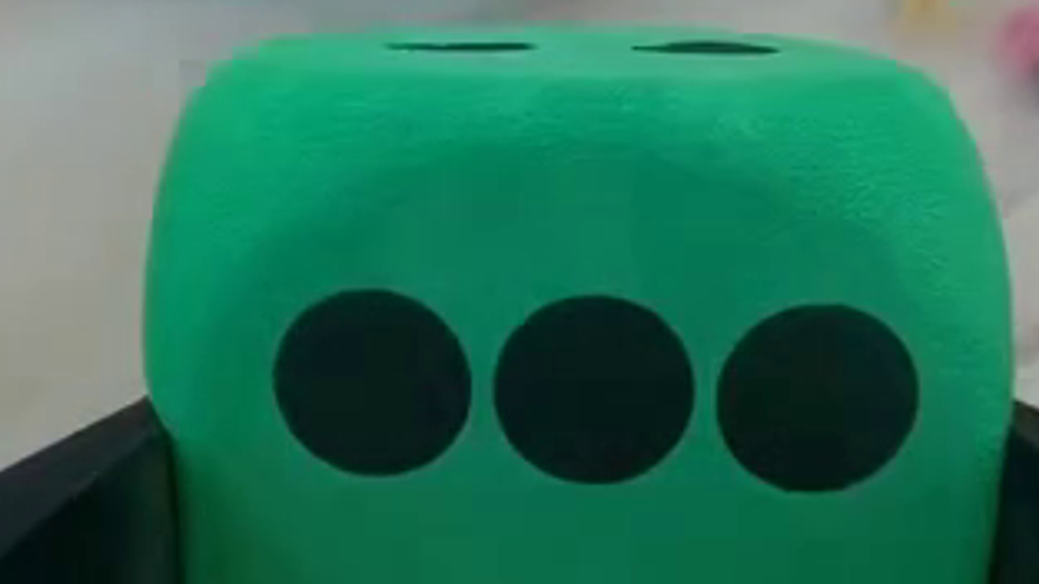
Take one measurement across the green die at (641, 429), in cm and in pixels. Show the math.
Physical size ~ 7.2 cm
Edges: (174, 429), (1004, 429)
Size in the image = 1004 - 174 = 830 px
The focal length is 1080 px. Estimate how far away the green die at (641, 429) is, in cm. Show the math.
Depth = focal length * physical size / size in the image = 1080 * 7.2 / 830 = 9.4 cm
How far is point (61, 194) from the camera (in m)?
0.274
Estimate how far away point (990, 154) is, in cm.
32.9
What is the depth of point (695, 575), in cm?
9.4
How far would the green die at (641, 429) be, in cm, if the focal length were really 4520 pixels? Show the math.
Depth = focal length * physical size / size in the image = 4520 * 7.2 / 830 = 39.2 cm
